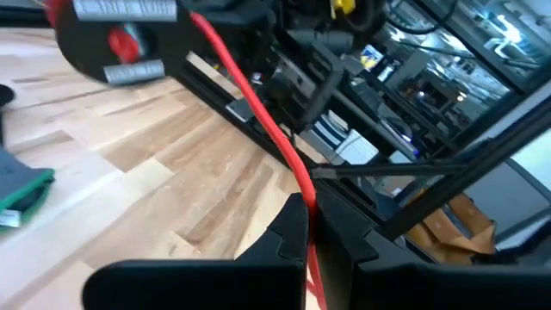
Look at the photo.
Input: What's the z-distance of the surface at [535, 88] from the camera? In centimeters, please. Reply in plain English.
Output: In this image, the depth of the surface at [535, 88] is roughly 286.9 cm.
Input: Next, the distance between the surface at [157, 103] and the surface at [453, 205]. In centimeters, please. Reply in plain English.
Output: distance from the surface at [157, 103] to the surface at [453, 205] is roughly 151.4 cm
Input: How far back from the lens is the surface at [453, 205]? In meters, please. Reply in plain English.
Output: The distance between the lens and the surface at [453, 205] is 1.440 m.
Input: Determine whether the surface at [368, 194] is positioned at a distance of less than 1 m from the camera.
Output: yep
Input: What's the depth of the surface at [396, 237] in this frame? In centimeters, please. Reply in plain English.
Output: In this image, the depth of the surface at [396, 237] is roughly 60.9 cm.
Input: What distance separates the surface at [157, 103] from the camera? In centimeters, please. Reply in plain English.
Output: In camera coordinates, the surface at [157, 103] has a depth of 48.4 cm.
